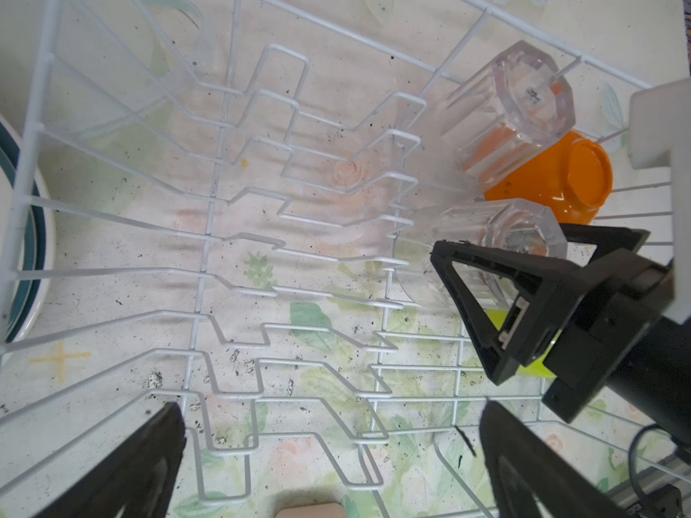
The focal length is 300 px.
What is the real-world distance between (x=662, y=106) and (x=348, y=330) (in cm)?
22.5

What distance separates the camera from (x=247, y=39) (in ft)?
0.784

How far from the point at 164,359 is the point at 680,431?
0.942ft

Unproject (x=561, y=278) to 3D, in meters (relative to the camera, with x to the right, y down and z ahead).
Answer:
(0.091, 0.007, 0.132)

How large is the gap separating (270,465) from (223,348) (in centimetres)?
9.8

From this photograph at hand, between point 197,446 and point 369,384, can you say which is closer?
point 197,446

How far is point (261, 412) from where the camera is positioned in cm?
24.4

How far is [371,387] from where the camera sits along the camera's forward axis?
11.01 inches

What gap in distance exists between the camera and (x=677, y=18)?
1.489 feet

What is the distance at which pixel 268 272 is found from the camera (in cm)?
24.5

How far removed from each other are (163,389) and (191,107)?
0.193m

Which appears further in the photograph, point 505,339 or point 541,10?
point 541,10

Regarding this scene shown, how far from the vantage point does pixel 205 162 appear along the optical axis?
0.228 meters

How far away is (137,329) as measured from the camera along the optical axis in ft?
0.698

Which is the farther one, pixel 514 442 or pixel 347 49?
pixel 347 49

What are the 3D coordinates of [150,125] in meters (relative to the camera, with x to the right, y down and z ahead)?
(-0.144, -0.092, 0.215)

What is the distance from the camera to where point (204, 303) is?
22.9 centimetres
